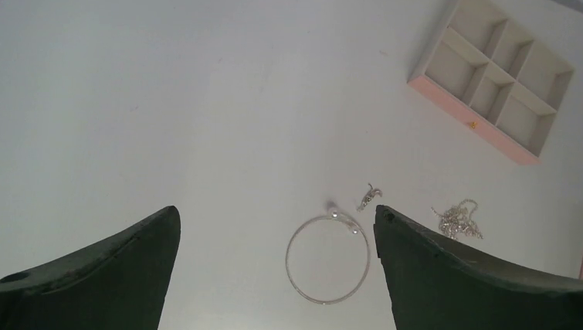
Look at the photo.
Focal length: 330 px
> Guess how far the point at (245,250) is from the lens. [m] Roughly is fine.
0.39 m
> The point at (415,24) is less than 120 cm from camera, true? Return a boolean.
True
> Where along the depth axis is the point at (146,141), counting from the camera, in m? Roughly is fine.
0.37 m
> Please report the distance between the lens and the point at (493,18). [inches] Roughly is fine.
20 in
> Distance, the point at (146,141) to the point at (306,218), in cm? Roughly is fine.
21 cm
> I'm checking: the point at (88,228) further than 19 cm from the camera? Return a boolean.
True
